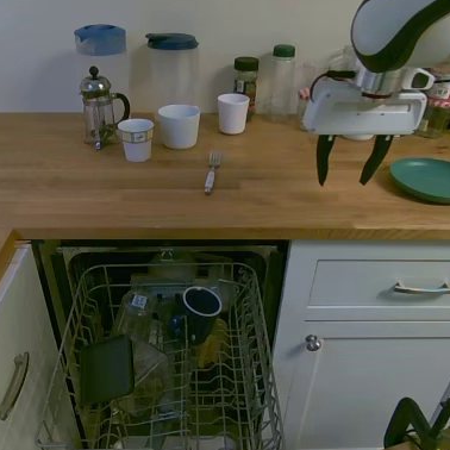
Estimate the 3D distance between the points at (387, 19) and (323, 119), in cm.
20.5
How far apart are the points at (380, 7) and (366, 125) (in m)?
0.233
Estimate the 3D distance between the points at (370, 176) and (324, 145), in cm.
11.9
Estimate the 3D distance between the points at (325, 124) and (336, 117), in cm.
1.9
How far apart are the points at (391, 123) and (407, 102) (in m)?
0.038
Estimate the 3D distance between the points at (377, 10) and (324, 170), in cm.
29.2
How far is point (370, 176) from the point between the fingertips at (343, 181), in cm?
4.8
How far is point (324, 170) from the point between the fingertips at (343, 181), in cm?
5.8
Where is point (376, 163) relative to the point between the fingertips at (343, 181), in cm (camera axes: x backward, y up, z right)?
2.4, 2.7, 5.1
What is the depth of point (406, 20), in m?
0.540
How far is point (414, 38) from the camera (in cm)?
55.2
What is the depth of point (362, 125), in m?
0.769
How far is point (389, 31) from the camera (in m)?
0.556
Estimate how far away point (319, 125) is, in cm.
75.6
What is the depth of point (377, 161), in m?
0.827
